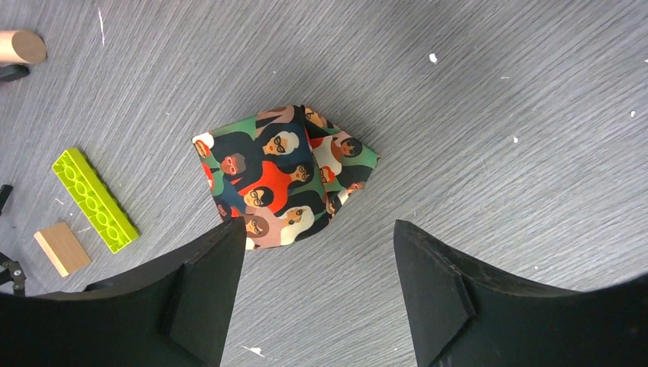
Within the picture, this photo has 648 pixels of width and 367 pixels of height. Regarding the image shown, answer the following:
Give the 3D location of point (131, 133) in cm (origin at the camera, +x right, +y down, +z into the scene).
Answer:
(-15.8, -4.1, 26.8)

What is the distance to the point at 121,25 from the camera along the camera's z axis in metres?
0.239

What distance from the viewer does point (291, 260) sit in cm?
25.3

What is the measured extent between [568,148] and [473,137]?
0.047m

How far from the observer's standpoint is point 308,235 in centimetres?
17.2

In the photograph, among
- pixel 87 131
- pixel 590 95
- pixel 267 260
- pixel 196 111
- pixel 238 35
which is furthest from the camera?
pixel 87 131

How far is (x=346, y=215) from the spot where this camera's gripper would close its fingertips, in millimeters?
78

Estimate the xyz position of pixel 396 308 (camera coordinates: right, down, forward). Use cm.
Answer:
(5.2, 8.9, 23.5)

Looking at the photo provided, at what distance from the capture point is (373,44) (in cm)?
18.6

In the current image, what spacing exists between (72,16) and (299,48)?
19.2cm

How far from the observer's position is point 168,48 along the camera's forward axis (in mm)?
232

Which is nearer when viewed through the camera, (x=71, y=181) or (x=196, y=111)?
(x=196, y=111)

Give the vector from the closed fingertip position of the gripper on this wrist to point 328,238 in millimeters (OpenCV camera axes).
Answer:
(6, 21, 87)

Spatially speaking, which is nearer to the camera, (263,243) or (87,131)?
(263,243)

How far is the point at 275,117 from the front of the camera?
16.1cm

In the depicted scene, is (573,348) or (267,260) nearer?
(573,348)

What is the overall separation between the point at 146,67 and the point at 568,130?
27.4cm

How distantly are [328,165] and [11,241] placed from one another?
0.417 metres

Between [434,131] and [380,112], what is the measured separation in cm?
3.3

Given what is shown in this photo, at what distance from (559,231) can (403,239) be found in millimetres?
112

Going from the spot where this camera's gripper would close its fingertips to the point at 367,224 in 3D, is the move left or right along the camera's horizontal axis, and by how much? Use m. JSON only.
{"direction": "right", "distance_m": 0.032}

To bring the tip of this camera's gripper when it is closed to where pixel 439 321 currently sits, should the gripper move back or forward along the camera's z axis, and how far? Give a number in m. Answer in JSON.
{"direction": "back", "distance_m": 0.057}

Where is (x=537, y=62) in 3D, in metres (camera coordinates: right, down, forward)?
(0.106, -0.061, 0.163)

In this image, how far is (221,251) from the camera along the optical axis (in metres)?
0.115

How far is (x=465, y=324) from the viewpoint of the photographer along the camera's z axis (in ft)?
0.248

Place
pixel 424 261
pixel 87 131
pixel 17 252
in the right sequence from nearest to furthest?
pixel 424 261
pixel 87 131
pixel 17 252

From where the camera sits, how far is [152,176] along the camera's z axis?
0.275 metres
